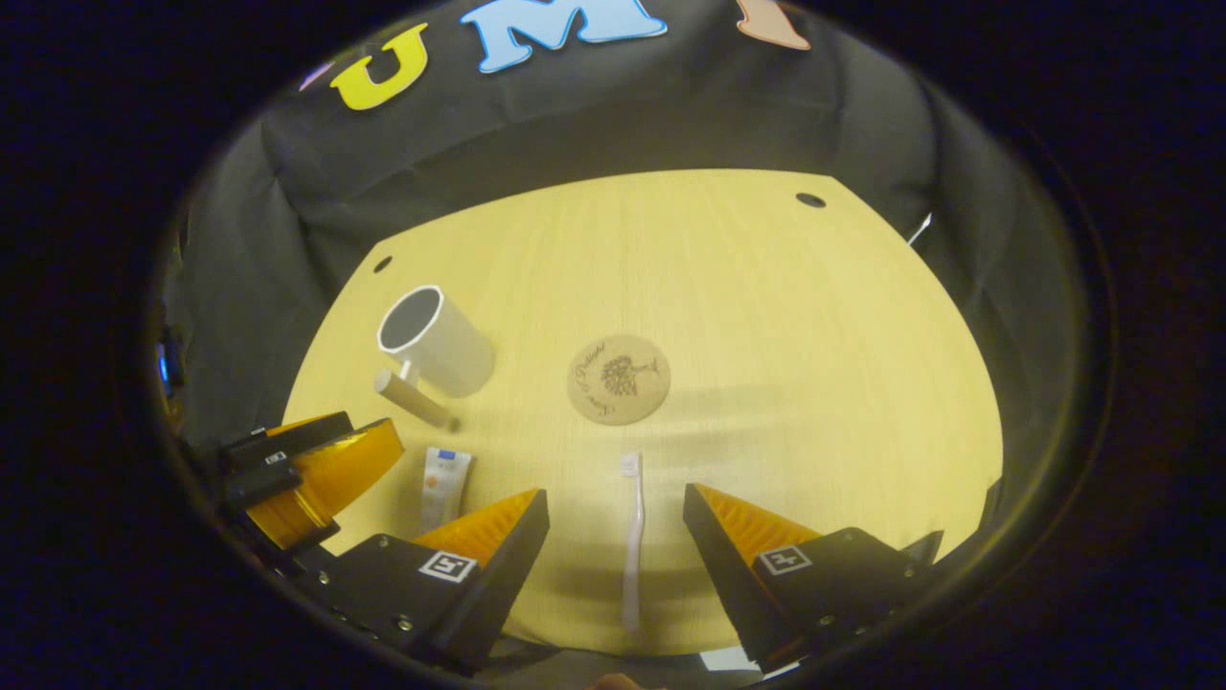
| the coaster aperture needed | 0.094 m. |
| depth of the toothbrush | 0.230 m. |
